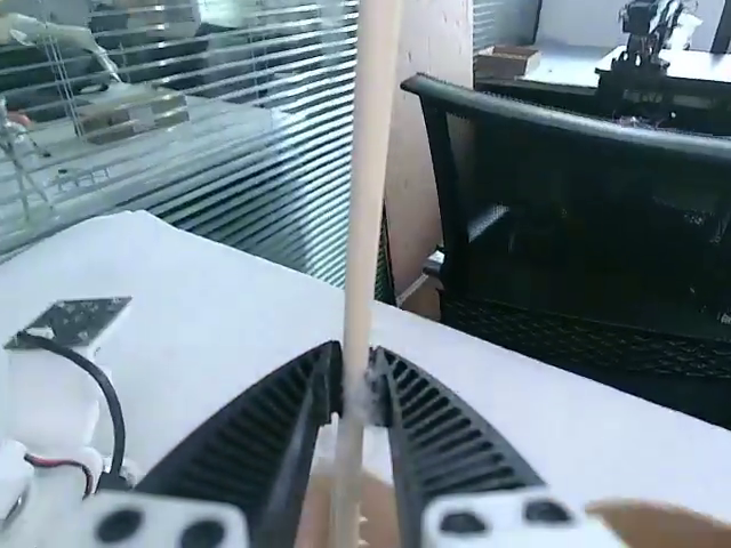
**Give me the range from the camera to the surface at column 146, row 153.**
870 mm

**please estimate depth for the surface at column 232, row 236**
1005 mm

**How much is the distance from the surface at column 146, row 153 to the surface at column 109, row 528?**
889 mm

